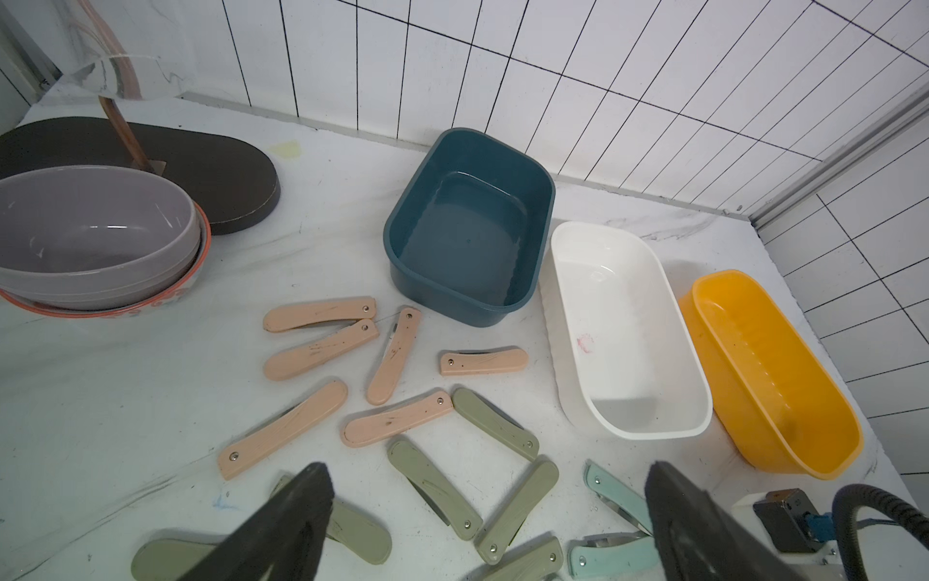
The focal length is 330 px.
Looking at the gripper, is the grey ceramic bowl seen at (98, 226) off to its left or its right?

Left.

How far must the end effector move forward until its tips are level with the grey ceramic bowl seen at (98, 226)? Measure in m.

That'd be 0.190 m.

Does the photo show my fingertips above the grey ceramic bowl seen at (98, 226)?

No.

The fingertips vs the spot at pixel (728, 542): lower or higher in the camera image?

The fingertips are higher in the camera image.

